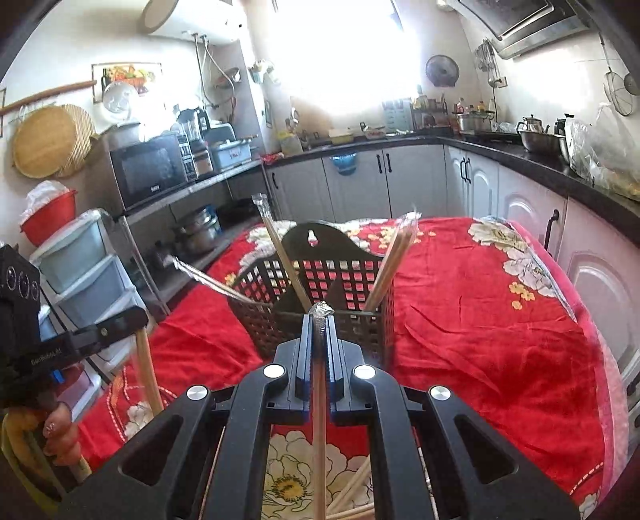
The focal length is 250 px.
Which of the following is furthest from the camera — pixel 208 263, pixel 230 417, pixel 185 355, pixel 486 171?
pixel 208 263

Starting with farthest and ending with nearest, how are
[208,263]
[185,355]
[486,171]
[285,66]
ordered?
[285,66]
[208,263]
[486,171]
[185,355]

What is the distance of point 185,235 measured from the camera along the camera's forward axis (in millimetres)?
1089

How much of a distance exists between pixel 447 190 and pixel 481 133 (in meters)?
0.628

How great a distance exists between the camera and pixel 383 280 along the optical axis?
0.184m

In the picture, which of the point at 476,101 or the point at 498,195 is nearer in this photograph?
the point at 498,195

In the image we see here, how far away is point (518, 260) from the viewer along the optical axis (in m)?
0.346

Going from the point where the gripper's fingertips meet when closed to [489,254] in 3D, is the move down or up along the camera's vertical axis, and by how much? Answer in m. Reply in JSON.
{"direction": "up", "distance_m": 0.053}

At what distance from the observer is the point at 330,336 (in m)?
0.102

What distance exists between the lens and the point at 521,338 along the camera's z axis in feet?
0.690

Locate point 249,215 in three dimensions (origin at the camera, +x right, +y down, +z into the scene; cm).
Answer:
(-45.7, -31.9, 157.1)

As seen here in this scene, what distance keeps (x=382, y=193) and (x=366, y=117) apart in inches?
32.21

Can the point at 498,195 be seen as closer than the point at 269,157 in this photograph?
Yes

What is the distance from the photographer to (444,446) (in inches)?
1.76

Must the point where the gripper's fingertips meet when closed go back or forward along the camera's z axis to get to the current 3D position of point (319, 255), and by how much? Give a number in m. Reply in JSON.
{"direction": "forward", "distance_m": 0.147}

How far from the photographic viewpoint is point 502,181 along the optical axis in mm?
612

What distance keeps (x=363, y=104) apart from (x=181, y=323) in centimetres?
211.6

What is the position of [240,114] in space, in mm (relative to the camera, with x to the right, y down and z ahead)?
(-657, -1243, 1713)

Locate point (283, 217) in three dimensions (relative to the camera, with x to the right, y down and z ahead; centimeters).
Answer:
(-26.7, -34.9, 185.3)

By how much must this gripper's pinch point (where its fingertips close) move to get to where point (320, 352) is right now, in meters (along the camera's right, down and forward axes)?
(0.000, 0.006, -0.018)

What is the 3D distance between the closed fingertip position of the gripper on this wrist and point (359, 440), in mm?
152

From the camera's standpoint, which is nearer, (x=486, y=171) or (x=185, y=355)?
(x=185, y=355)

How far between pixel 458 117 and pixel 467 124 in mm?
89

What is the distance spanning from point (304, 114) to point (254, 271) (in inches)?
80.51

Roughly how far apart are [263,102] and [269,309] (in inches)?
86.31

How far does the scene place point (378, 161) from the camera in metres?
1.466

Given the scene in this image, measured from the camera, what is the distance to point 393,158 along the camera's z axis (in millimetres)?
1432
